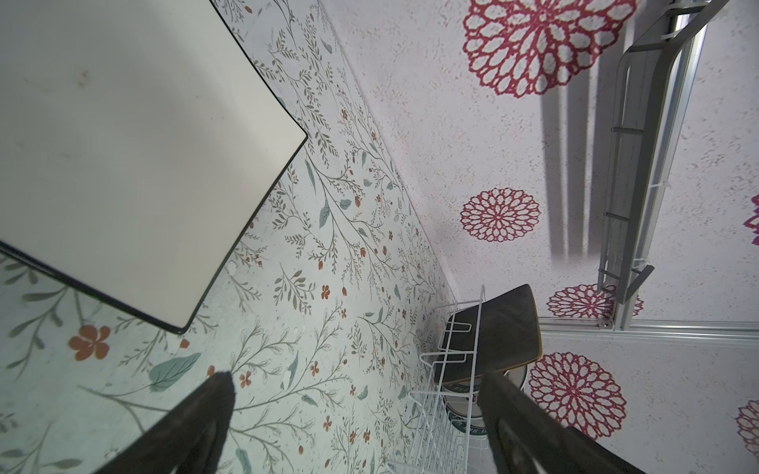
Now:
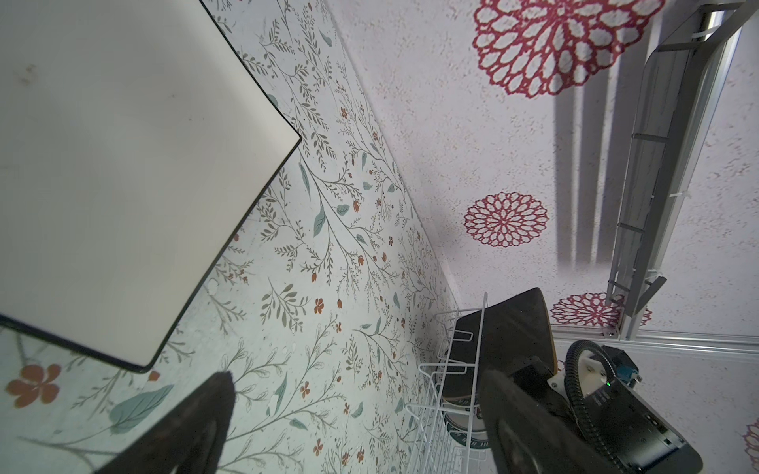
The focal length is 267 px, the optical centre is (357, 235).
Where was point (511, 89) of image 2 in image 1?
[500, 90]
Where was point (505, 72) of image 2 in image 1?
[494, 74]
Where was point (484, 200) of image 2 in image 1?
[479, 197]
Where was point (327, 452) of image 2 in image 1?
[335, 429]
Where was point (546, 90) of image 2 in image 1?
[532, 90]
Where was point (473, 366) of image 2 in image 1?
[472, 354]
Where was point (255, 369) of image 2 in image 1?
[270, 345]
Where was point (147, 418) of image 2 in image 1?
[179, 381]
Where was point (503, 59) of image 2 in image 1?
[492, 62]
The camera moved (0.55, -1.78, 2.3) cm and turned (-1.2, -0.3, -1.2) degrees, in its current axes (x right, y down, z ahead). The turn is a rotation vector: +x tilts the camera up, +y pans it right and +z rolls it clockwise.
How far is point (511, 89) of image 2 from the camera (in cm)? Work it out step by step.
In image 1: (500, 90)
Lens distortion: small, but non-square pixels can throw off triangulation
Depth by eye: about 42.4 cm
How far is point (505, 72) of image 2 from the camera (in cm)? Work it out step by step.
In image 1: (494, 74)
Lens distortion: small, but non-square pixels can throw off triangulation
Depth by eye: about 41.1 cm
